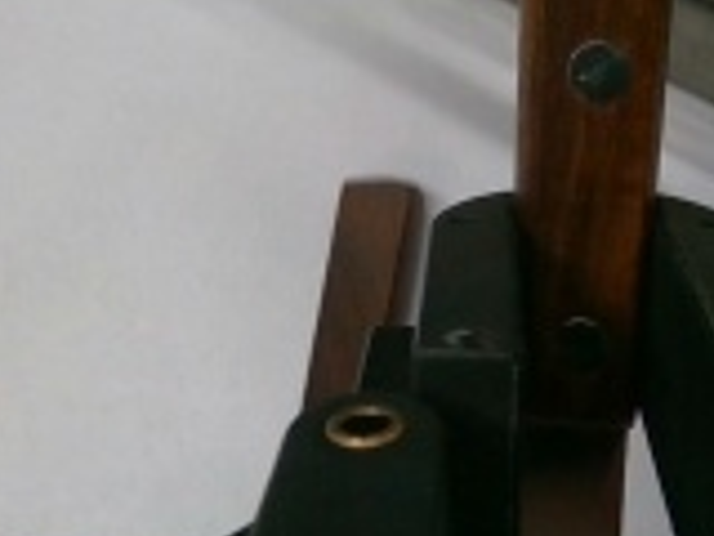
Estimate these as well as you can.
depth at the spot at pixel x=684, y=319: 7.8 centimetres
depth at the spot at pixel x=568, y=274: 8.7 centimetres
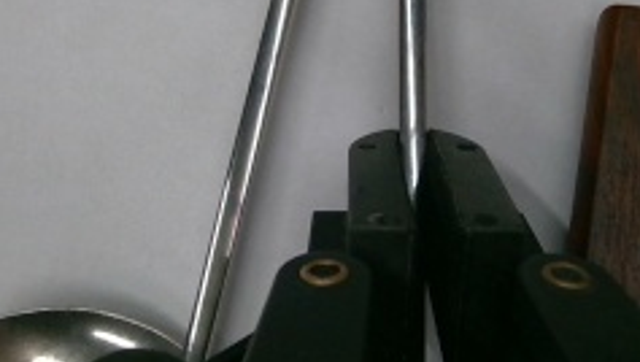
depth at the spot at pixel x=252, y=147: 11.1 centimetres
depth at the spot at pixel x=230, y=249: 10.7 centimetres
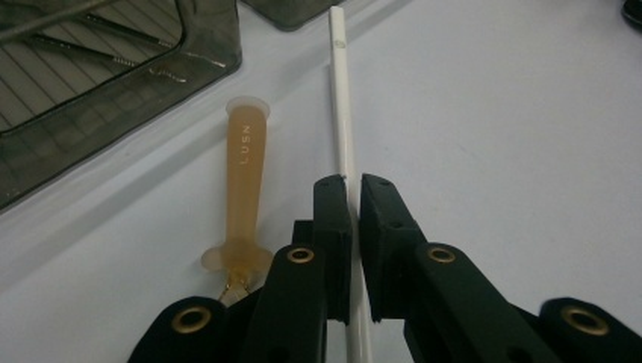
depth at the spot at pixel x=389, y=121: 18.2 centimetres
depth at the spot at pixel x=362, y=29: 22.0 centimetres
